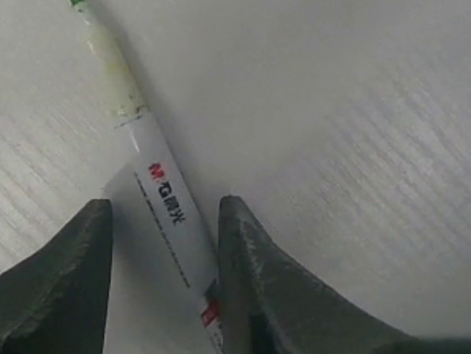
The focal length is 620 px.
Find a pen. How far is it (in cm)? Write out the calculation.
Location: (179, 220)
Opposite edges: (133, 172), (172, 155)
Size in pixels = √((172 − 133)² + (172 − 155)²) = 43 px
Physical size ≈ 1.0 cm
Distance = focal length × physical size / size in pixels = 620 × 1.0 / 43 = 14.4 cm
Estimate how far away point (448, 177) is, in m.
0.146
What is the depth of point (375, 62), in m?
0.143
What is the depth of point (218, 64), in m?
0.144
